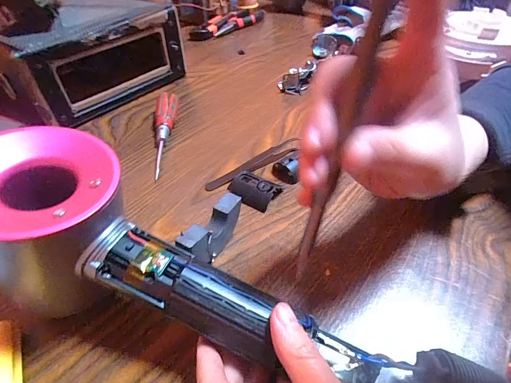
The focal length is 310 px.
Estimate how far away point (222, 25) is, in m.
0.627
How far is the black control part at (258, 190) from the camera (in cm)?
28.3
